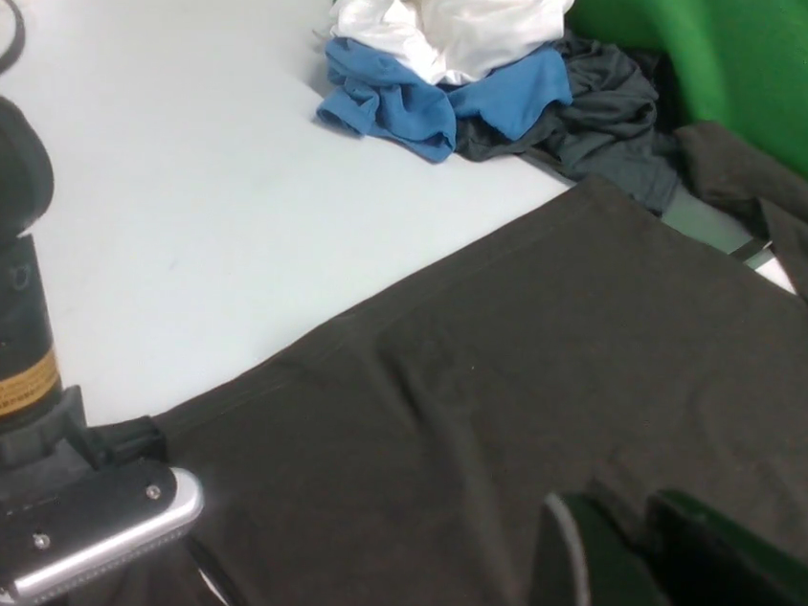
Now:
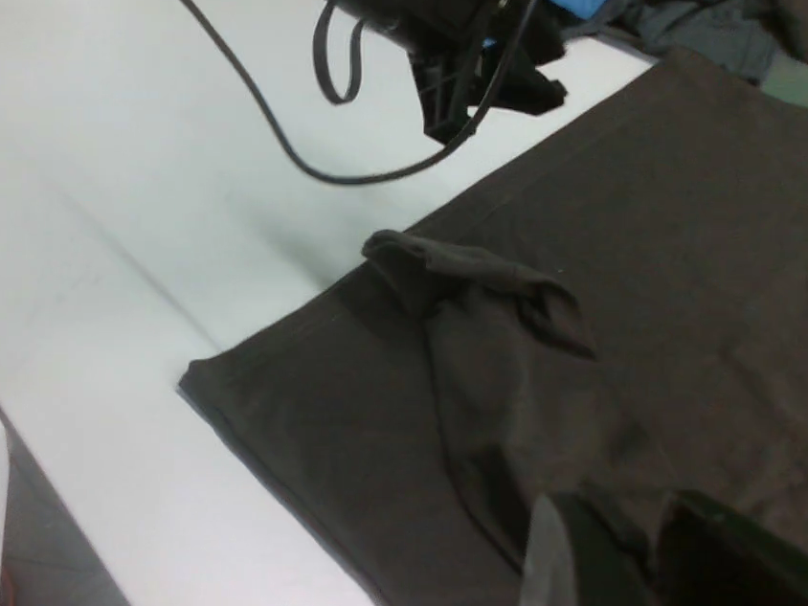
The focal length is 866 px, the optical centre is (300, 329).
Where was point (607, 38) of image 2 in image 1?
[531, 159]
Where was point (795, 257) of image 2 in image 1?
[679, 375]
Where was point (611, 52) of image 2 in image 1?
[533, 171]
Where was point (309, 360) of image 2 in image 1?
[237, 430]
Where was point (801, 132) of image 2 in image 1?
[693, 263]
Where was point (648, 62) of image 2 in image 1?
[566, 185]
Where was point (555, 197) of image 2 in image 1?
[474, 299]
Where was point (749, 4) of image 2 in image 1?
[658, 142]
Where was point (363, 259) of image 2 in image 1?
[295, 339]
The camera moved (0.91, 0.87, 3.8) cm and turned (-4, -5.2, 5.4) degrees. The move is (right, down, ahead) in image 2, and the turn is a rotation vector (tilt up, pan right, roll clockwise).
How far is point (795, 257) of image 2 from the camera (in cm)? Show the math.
In image 1: (679, 375)
Lens distortion: small
Without the rotation = (679, 375) rotated by (4, 5.2, -5.4) degrees = (777, 274)
Parallax in x = 777 - 795 = -18 px
Pixels from centre = 777 - 300 = 477 px
Depth = (focal length * move right - pixels from centre * move ahead) / parallax = (866 * 0.91 - 477 * 3.8) / (-18) = (788.06 - 1812.6) / (-18) = -1024.54 / (-18) = 56.9 cm
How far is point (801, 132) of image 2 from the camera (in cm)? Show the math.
In image 1: (693, 263)
Lens distortion: small
Without the rotation = (693, 263) rotated by (4, 5.2, -5.4) degrees = (785, 154)
Parallax in y = 154 - 132 = 22 px
Pixels from centre = 154 - 329 = -175 px
Depth = (focal length * move down - pixels from centre * move ahead) / parallax = (866 * 0.87 - (-175) * 3.8) / 22 = (753.42 - (-665)) / 22 = 1418.42 / 22 = 64.5 cm
